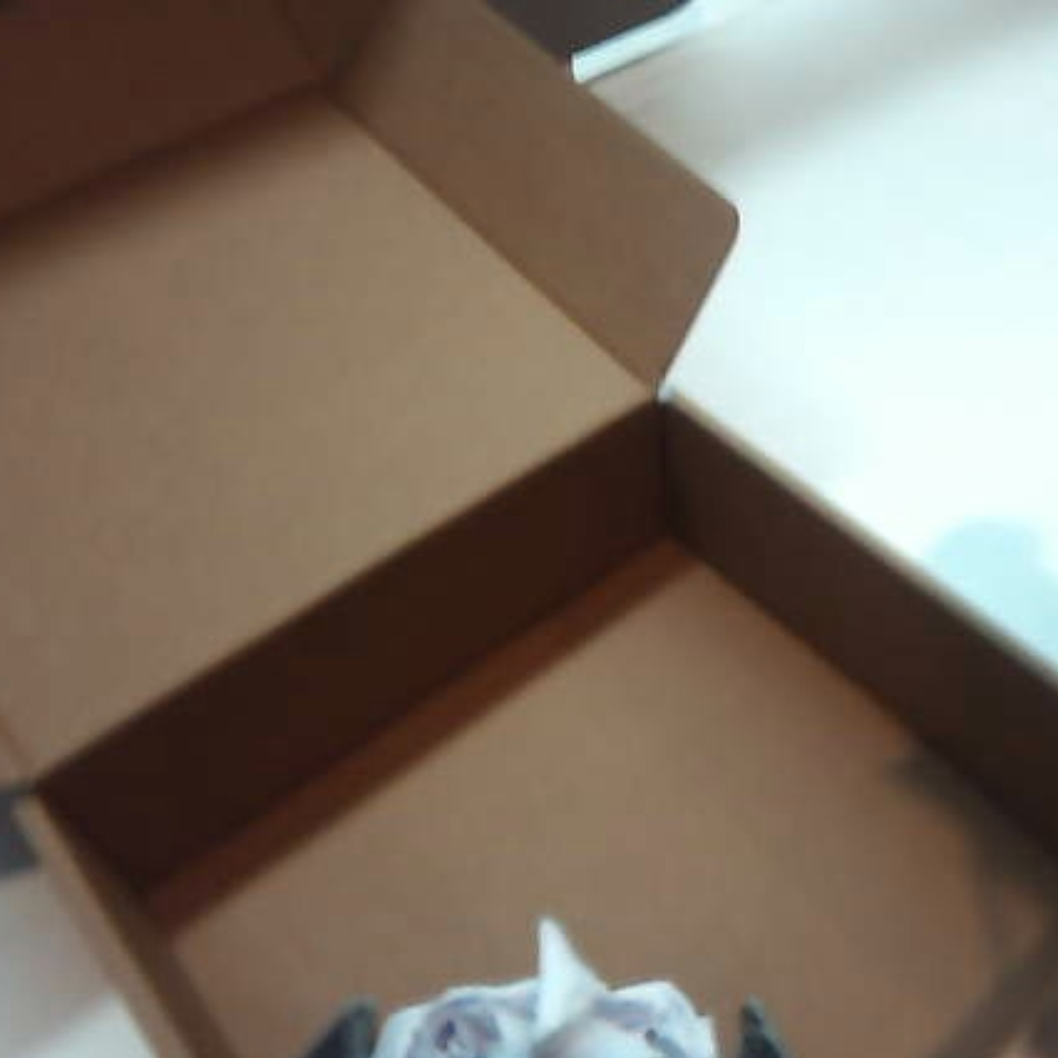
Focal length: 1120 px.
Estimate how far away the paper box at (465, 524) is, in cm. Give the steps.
Real span ≈ 23.3 cm
Endpoints: (74, 910), (704, 290)
Span in the image = sqrt((704 - 74)^2 + (910 - 290)^2) = 884 px
Depth = focal length * real span / span in the image = 1120 * 23.3 / 884 = 29.5 cm
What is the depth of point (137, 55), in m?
0.377
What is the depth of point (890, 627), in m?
0.316
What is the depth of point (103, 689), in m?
0.280
